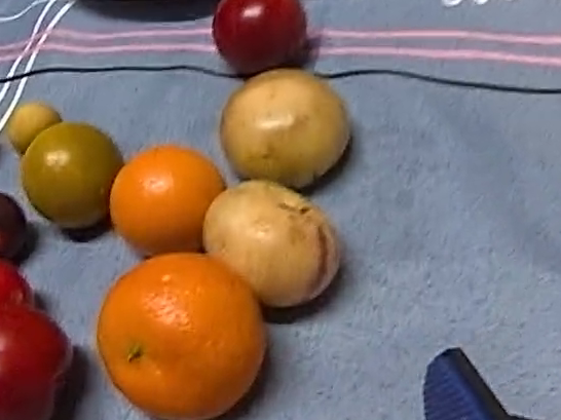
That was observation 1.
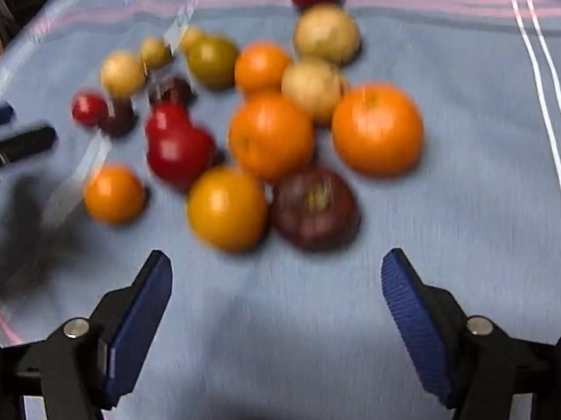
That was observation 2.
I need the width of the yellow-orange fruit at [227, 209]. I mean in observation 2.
3.8 centimetres
